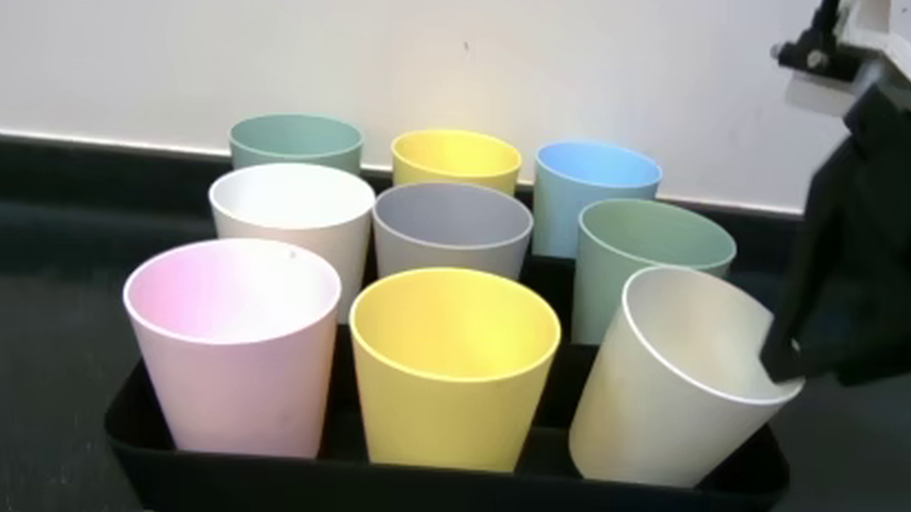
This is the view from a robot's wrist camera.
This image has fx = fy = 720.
(1) Is the breadth of the pink cup smaller than 0.08 meters?
Solution: Yes
